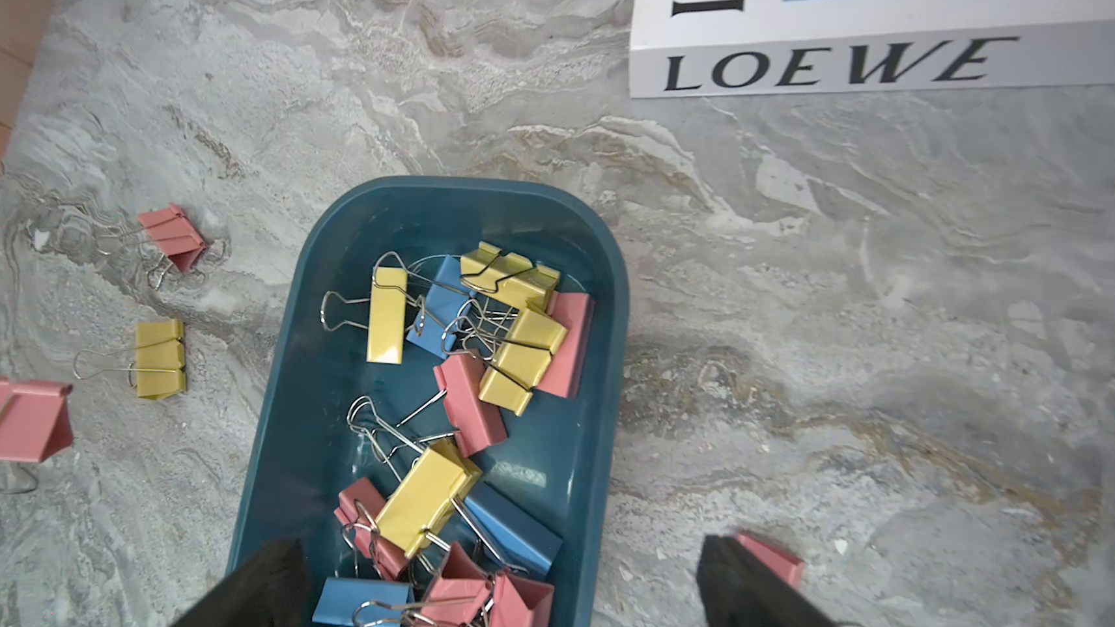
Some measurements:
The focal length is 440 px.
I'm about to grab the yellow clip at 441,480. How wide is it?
Somewhere near 3.0 cm.
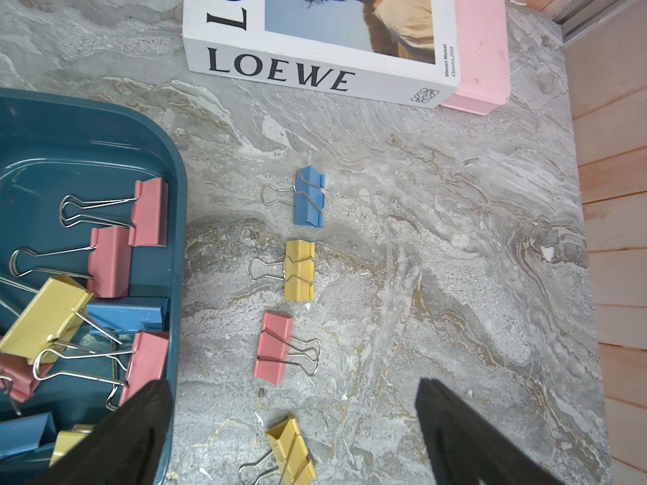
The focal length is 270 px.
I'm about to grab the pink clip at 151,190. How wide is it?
Somewhere near 3.0 cm.
